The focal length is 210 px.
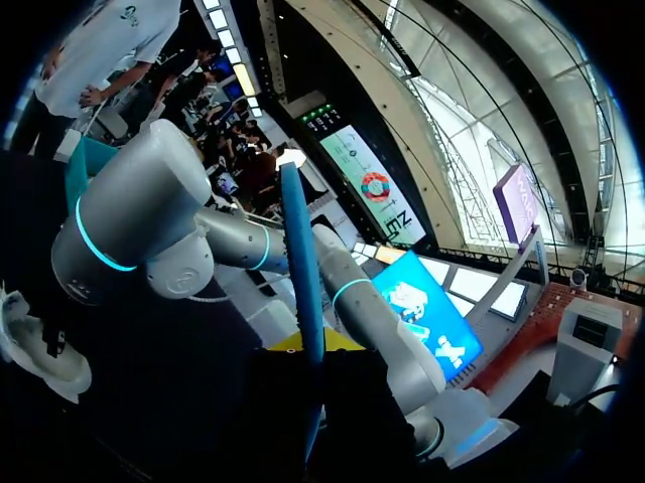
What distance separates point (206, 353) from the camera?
565 mm

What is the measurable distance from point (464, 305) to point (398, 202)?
460.3 cm

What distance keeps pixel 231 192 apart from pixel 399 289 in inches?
78.26

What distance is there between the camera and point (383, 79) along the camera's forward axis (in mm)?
4644

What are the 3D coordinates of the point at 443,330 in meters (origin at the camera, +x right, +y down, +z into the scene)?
(0.904, 0.619, 1.286)

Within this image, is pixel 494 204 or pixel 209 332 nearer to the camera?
pixel 209 332

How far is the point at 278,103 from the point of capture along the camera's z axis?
669.0 cm

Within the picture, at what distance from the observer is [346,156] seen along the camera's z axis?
670.4 centimetres

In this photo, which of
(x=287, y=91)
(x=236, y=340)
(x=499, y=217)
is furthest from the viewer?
(x=287, y=91)

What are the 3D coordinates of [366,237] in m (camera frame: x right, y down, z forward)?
(1.606, -0.288, 7.371)

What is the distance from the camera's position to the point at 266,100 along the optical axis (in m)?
6.765

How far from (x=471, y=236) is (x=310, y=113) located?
646.4 cm

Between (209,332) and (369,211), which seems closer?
(209,332)

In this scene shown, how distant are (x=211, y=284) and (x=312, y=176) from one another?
7075mm

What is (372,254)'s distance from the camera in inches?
265.66

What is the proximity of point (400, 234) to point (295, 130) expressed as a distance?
5.193 metres

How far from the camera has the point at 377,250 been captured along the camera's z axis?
263.09 inches

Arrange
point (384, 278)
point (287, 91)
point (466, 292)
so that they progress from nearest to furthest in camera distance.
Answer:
point (384, 278), point (466, 292), point (287, 91)

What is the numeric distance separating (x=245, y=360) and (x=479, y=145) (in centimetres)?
592.7

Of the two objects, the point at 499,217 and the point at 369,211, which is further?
the point at 369,211

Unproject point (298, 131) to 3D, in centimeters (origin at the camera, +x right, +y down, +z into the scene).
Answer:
(-77.8, -412.1, 683.0)

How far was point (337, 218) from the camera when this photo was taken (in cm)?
748.3

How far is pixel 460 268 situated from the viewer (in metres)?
3.320
